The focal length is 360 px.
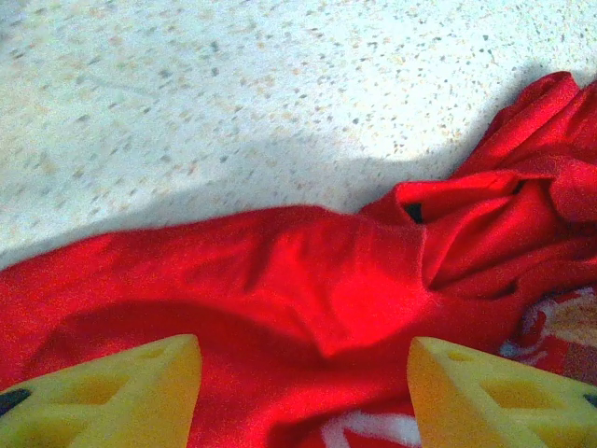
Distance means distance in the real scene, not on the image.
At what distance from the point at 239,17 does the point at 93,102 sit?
7.7 cm

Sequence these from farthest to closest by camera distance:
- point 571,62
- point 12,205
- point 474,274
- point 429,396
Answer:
point 571,62
point 474,274
point 12,205
point 429,396

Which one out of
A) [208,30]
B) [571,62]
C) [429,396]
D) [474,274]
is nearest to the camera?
[429,396]

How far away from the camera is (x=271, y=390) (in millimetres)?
140

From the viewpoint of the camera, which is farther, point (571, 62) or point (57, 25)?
point (571, 62)

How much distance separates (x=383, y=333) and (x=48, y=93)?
169mm

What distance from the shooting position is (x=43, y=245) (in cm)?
14.6

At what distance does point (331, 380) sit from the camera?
147mm

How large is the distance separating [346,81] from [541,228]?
0.14 meters

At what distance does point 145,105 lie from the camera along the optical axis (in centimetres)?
15.8

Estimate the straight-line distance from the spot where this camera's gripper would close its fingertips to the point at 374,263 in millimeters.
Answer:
59

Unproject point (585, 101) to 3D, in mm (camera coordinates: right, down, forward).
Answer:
(177, -75, 222)

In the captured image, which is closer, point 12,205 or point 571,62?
point 12,205

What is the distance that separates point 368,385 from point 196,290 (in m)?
0.08

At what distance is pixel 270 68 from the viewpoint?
177mm

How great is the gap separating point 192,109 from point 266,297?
0.09m

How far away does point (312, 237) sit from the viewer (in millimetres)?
145

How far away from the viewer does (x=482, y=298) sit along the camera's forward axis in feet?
0.59

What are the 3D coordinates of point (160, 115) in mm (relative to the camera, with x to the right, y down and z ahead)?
(-61, -48, 160)

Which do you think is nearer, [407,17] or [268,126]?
[268,126]

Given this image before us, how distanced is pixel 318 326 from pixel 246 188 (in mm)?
73

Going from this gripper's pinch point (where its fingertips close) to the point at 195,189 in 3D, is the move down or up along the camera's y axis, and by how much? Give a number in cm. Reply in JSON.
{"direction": "up", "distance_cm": 5.0}

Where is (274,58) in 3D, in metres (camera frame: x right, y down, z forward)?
(-0.012, -0.081, 0.178)

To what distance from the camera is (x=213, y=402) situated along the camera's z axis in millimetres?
138

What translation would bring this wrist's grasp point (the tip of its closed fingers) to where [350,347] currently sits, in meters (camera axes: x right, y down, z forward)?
(0.020, 0.017, 0.058)

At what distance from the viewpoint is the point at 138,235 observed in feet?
0.50

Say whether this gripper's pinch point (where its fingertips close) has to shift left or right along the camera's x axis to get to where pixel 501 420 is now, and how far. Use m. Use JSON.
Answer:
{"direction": "right", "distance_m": 0.030}
